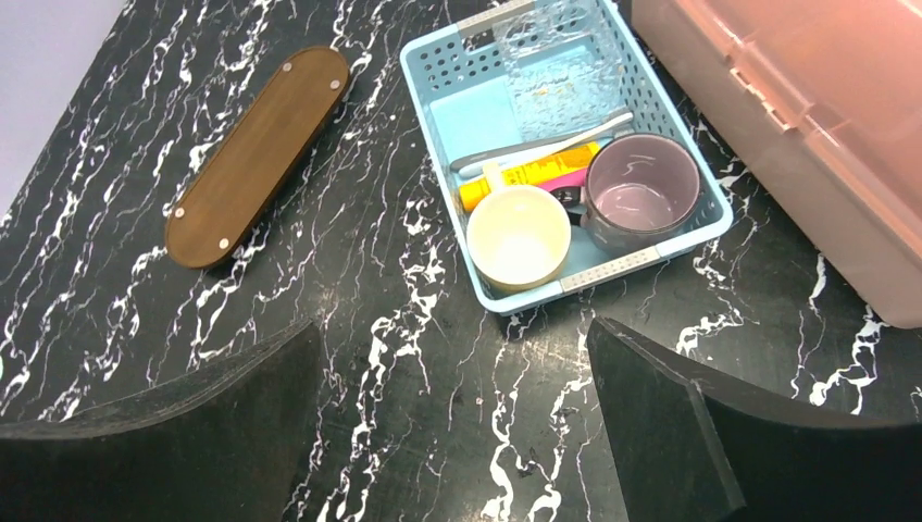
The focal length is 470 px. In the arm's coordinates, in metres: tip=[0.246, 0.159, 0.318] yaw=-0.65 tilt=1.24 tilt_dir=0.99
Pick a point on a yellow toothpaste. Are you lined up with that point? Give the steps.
Yellow toothpaste: pixel (571, 160)
Where the gripper would land if lowered straight down: (521, 398)
Offset right in the image ~ 0.064 m
Offset up in the image ~ 0.226 m
Image right, in the arm's axes = (cos(yaw), sin(yaw)) = (cos(-0.65), sin(-0.65)) = (0.796, -0.605)
Image up, in the arm's axes = (-sin(yaw), cos(yaw)) = (0.605, 0.796)
Move = offset right * image right + offset up * image up = 0.064 * (0.796, -0.605) + 0.226 * (0.605, 0.796) = (0.188, 0.141) m
Goal = tip + move = (0.246, 0.159) + (0.188, 0.141) = (0.434, 0.300) m
Length of the move = sqrt(0.188**2 + 0.141**2) = 0.235 m
Lined up (within 0.02 m)? 0.235 >= 0.02, so no
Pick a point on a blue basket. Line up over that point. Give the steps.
Blue basket: pixel (465, 76)
Where the gripper would land if lowered straight down: (521, 398)
Offset right in the image ~ -0.039 m
Offset up in the image ~ 0.346 m
Image right, in the arm's axes = (cos(yaw), sin(yaw)) = (cos(-0.65), sin(-0.65)) = (0.796, -0.605)
Image up, in the arm's axes = (-sin(yaw), cos(yaw)) = (0.605, 0.796)
Move = offset right * image right + offset up * image up = -0.039 * (0.796, -0.605) + 0.346 * (0.605, 0.796) = (0.178, 0.299) m
Goal = tip + move = (0.246, 0.159) + (0.178, 0.299) = (0.424, 0.458) m
Length of the move = sqrt(0.178**2 + 0.299**2) = 0.348 m
Lined up before moving (within 0.02 m)? 0.348 >= 0.02, so no
